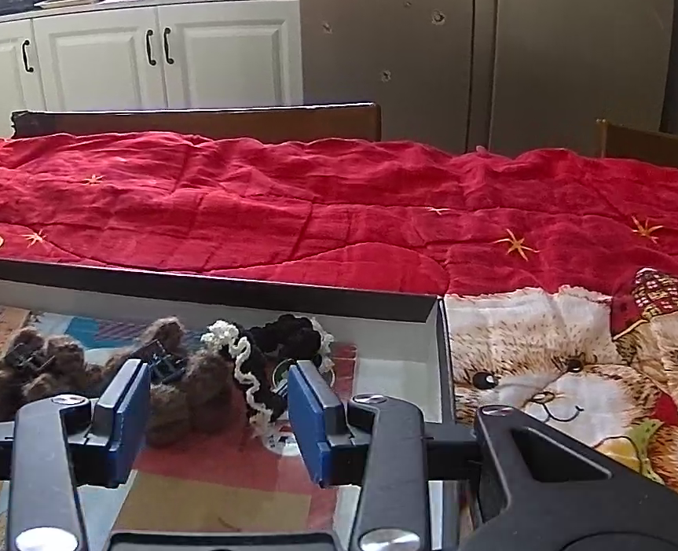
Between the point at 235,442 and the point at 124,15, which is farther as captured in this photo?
the point at 124,15

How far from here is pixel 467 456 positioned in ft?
0.30

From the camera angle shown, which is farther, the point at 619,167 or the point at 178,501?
the point at 619,167

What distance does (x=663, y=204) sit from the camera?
44.9 centimetres

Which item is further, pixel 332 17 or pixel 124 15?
pixel 124 15

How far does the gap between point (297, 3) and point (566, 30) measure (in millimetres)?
770

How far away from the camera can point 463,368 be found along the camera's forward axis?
29.8 cm

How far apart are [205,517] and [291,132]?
0.49 m

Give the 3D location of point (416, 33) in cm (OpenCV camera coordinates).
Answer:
(19.1, -53.4, 123.4)

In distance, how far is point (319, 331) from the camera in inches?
11.00

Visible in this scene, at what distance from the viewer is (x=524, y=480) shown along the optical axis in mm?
73

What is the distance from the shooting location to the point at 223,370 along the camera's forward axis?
0.24m

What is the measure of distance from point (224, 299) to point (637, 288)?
0.27 m

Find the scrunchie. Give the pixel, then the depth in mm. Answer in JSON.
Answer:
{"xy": [269, 350], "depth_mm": 261}

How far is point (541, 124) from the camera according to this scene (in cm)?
131.1

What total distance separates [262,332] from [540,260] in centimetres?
21.0

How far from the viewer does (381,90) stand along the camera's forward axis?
4.303ft

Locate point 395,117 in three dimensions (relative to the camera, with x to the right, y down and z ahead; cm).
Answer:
(14.0, -36.5, 134.0)
